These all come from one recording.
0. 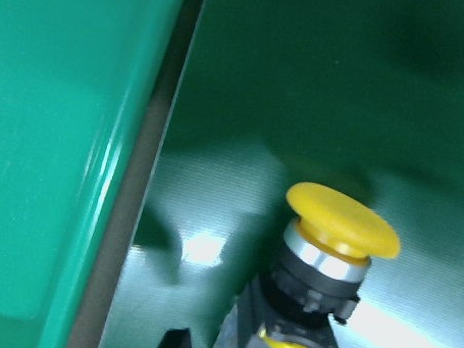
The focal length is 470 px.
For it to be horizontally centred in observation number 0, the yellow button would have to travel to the left.
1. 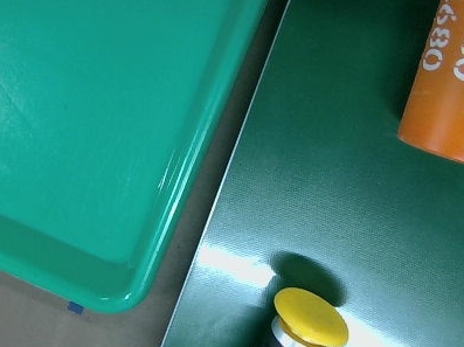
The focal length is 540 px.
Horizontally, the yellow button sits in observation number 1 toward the right.
